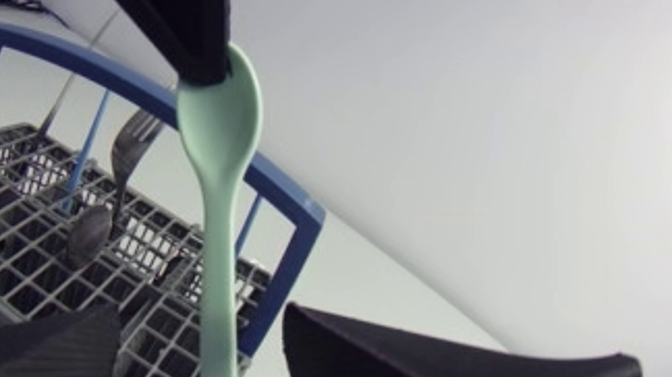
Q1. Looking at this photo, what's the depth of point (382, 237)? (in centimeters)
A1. 77.9 cm.

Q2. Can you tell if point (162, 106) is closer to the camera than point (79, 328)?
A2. No.

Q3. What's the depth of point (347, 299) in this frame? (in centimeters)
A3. 58.0 cm.

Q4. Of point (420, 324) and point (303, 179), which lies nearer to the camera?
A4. Point (420, 324).

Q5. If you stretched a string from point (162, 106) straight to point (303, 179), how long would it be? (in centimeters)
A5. 60.3 cm.

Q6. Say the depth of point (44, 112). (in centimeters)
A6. 53.6 cm.

